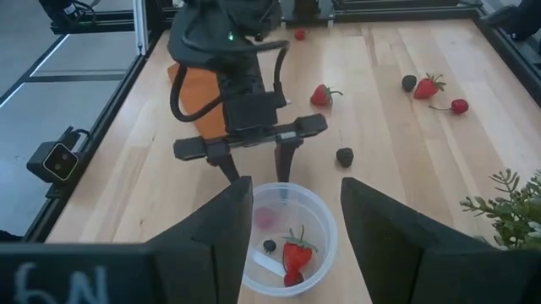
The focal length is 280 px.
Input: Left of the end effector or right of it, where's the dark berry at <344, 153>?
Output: Right, no doubt.
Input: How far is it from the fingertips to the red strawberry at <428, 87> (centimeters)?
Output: approx 43.8 cm
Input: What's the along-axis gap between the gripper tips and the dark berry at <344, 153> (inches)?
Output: 10.4 in forward.
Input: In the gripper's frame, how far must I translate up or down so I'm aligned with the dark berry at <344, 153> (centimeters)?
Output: Go 8.2 cm down.
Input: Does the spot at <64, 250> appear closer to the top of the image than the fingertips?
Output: No.
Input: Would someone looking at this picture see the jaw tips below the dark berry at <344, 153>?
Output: Yes.
